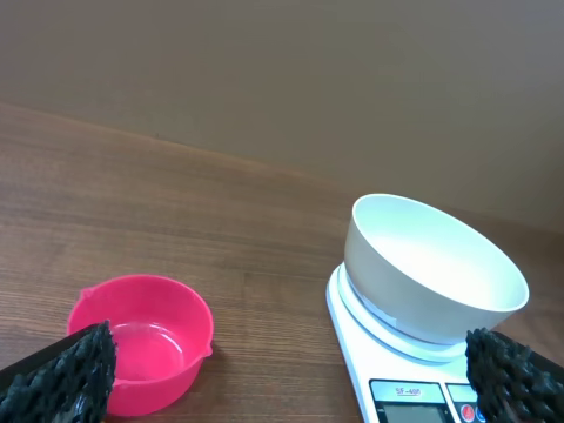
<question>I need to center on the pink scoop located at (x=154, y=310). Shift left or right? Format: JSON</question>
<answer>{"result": "left"}</answer>
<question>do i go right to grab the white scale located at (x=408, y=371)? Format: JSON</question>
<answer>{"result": true}</answer>
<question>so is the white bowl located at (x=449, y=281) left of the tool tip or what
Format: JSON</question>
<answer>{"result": false}</answer>
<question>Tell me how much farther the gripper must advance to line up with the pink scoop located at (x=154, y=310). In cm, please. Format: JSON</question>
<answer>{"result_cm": 15.1}</answer>
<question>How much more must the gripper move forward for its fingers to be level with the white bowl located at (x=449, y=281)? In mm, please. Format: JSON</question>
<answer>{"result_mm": 265}</answer>
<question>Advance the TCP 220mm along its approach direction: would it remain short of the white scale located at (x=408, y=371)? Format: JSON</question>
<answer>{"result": false}</answer>
